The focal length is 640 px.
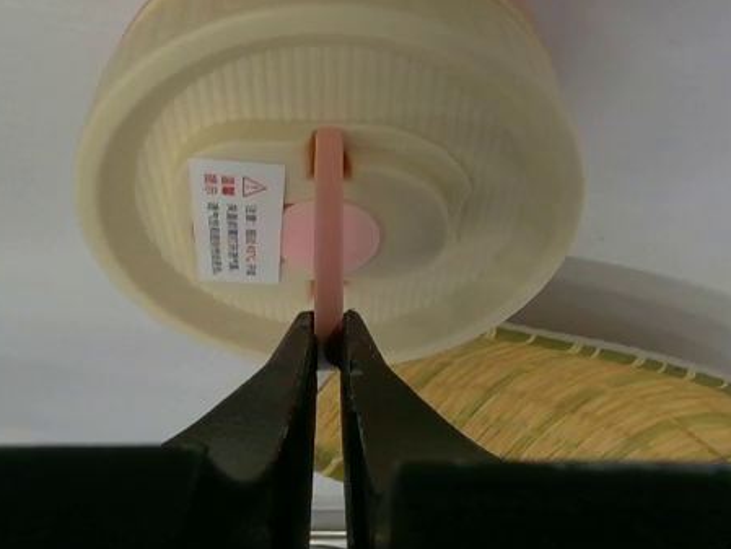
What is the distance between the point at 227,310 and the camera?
0.17 metres

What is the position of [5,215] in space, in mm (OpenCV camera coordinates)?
(-138, -23, 238)

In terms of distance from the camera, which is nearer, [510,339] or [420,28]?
[420,28]

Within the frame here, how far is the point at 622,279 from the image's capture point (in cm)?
26.0

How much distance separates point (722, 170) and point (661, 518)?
216mm

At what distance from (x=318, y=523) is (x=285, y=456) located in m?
0.42

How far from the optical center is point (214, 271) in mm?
163

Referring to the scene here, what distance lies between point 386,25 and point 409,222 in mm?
50

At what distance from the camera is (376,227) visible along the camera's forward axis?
151 millimetres

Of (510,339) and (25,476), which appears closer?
(25,476)

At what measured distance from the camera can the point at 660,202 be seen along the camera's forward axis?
0.23 m

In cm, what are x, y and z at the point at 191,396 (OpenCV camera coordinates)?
(-9.2, 6.4, 33.8)

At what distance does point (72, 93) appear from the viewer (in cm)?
19.6

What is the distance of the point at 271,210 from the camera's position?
0.15 metres

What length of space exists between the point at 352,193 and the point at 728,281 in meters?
0.19

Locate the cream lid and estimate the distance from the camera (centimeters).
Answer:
[331,149], 13.1 centimeters

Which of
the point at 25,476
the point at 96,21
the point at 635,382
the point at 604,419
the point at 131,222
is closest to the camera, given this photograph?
the point at 25,476

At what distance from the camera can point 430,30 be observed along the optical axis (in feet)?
0.38
